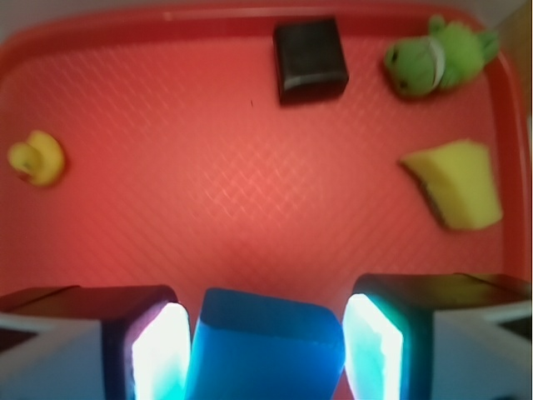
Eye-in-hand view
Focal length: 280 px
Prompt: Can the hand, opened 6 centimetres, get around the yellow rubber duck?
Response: Yes.

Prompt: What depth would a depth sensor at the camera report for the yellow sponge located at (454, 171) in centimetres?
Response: Approximately 15.4 centimetres.

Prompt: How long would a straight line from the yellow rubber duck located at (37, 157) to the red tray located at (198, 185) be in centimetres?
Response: Approximately 10.2 centimetres.

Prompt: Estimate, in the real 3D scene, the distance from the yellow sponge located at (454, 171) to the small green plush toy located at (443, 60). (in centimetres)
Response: Approximately 6.8 centimetres.

